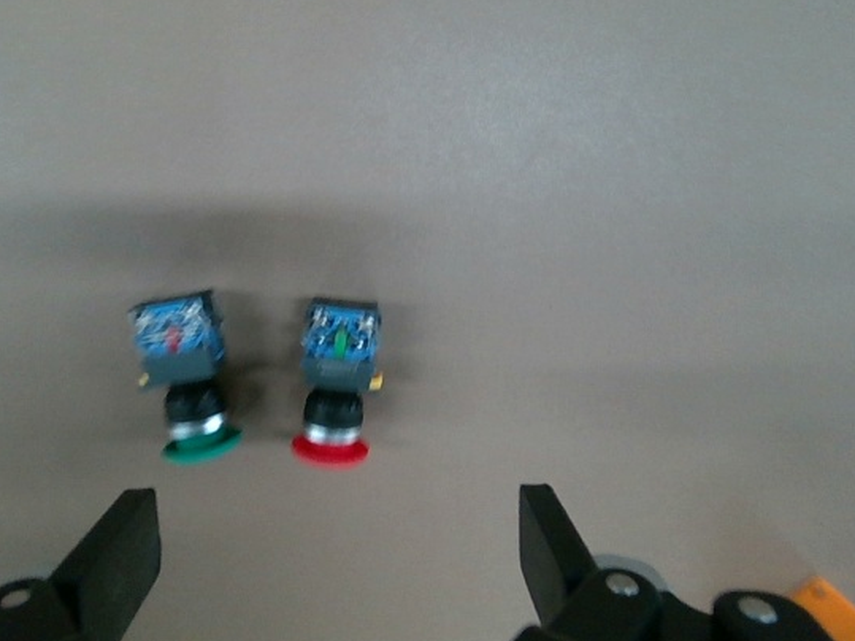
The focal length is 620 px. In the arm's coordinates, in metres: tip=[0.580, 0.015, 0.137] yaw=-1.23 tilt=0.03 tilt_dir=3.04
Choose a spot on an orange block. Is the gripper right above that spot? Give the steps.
Orange block: at (846, 616)
Where the gripper would land: (357, 362)
Offset right in the picture ≈ 0.250 m
Offset up in the picture ≈ -0.139 m
Picture right, in the arm's axes = (cos(yaw), sin(yaw)) = (cos(-1.23), sin(-1.23)) = (0.334, -0.942)
Picture up, in the arm's axes = (-sin(yaw), cos(yaw)) = (0.942, 0.334)
Move = offset right × picture right + offset up × picture up = 0.250 × (0.334, -0.942) + (-0.139) × (0.942, 0.334) = (-0.047, -0.282) m
Goal = tip + move = (0.580, 0.015) + (-0.047, -0.282) = (0.533, -0.267) m
Distance to move = √((-0.047)² + (-0.282)²) = 0.286 m
Lined up (within 0.02 m)? 0.286 ≥ 0.02, so no
